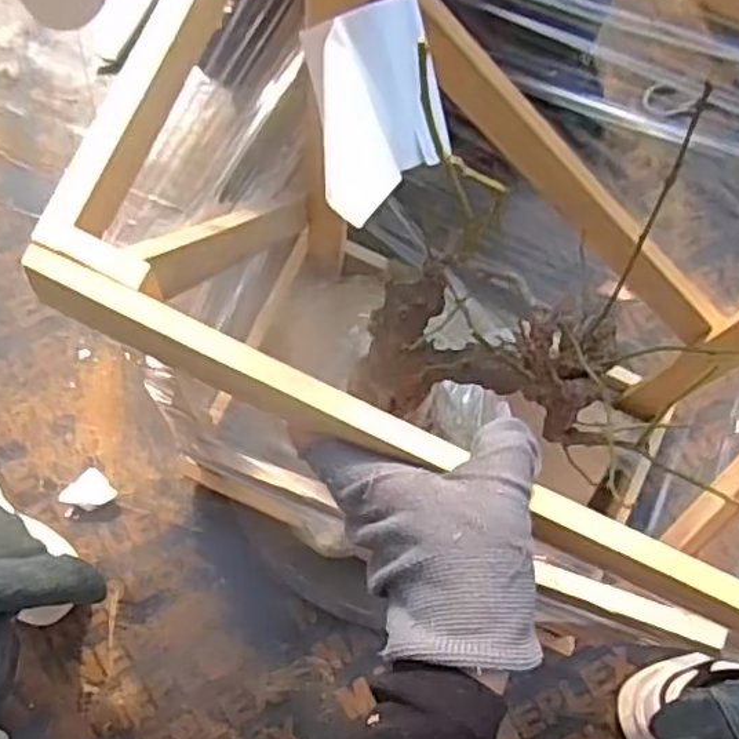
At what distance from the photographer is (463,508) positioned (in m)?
0.306

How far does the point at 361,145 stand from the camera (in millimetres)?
437

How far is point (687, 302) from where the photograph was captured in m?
0.680

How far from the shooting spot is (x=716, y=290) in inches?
37.33

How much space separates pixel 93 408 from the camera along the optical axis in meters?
0.838

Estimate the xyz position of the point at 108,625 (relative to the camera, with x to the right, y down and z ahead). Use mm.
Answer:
(-262, 260, 760)

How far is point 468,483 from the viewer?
1.022 ft

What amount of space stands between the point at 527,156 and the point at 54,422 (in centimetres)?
53.2

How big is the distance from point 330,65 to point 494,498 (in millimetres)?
252

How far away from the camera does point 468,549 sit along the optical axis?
0.983 ft

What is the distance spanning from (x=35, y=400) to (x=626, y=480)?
2.026 feet

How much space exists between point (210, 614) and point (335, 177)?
505 millimetres

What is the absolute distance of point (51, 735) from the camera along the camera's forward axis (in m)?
0.715

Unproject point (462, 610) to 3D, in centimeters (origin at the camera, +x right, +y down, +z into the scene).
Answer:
(3.5, 9.4, 29.6)

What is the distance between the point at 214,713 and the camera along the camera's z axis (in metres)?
0.743

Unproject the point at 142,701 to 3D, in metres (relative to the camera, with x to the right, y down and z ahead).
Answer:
(-0.225, 0.332, 0.738)
